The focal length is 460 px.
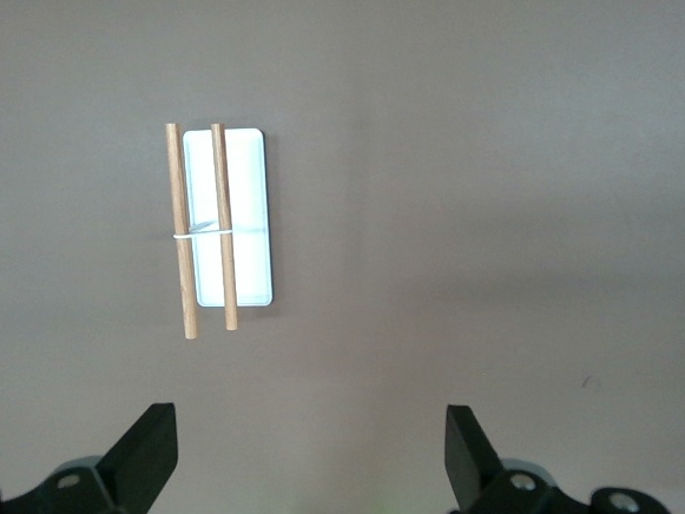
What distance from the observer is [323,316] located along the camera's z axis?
0.65 m

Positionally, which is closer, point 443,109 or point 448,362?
point 443,109

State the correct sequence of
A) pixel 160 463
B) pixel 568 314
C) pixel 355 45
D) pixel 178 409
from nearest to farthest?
1. pixel 160 463
2. pixel 355 45
3. pixel 568 314
4. pixel 178 409

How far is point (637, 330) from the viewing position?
63.9 centimetres

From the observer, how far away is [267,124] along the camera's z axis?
1.982 ft

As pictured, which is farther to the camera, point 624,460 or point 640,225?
point 624,460

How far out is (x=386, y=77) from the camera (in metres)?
0.59

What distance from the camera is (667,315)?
2.080 ft

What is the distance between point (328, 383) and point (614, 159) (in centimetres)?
49.6

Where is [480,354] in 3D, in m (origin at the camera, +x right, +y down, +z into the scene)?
(0.197, 0.139, 0.651)

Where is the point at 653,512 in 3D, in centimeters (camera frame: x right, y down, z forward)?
(6.4, 5.2, 9.3)

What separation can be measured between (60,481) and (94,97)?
62.5cm

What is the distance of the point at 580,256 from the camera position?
623 mm

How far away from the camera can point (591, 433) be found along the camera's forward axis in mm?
667

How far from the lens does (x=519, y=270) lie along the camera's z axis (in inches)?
24.75

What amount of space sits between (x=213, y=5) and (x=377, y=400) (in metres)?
0.58

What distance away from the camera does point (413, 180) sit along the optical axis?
61.2cm

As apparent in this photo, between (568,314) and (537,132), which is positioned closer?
(537,132)

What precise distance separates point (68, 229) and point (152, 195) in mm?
133

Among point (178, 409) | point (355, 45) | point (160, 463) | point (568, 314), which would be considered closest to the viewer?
point (160, 463)

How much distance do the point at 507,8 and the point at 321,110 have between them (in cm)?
26.5

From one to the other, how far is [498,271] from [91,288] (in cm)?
57.6

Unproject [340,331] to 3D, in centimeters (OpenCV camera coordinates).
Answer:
(-0.4, 10.7, 65.1)
